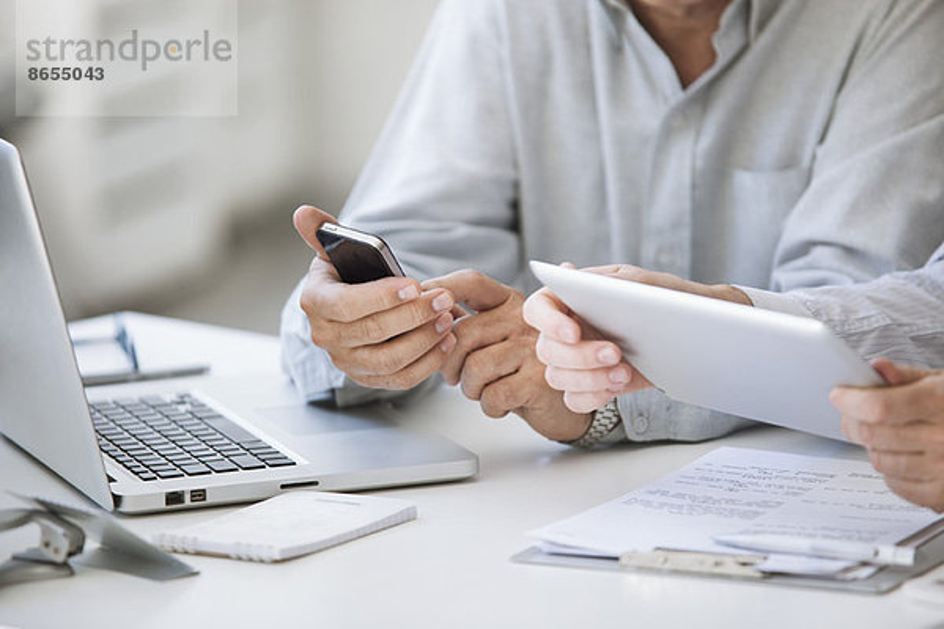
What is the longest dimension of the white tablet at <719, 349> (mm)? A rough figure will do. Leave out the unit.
225
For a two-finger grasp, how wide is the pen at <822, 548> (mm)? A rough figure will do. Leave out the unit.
9
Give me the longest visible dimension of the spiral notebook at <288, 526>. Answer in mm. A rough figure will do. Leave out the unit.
162
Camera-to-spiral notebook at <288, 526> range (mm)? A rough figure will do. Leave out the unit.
1166
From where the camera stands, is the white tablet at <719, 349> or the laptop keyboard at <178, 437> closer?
white tablet
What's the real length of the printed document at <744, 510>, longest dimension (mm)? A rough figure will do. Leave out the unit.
261
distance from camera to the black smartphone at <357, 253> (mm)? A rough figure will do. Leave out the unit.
1329
